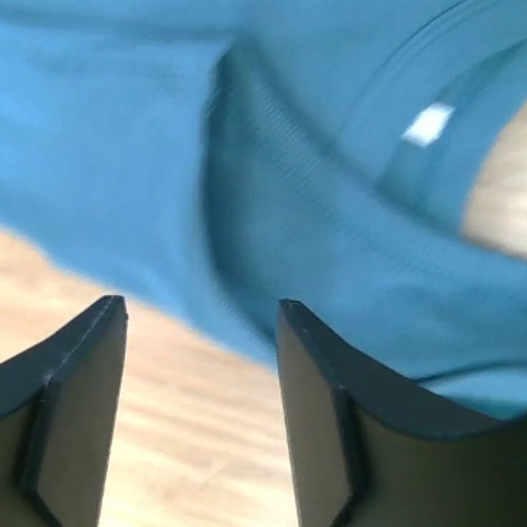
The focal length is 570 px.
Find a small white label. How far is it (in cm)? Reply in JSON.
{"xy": [428, 125], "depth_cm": 18.6}
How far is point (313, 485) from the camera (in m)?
0.10
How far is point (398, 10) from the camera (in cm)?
18.0
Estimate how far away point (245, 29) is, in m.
0.20
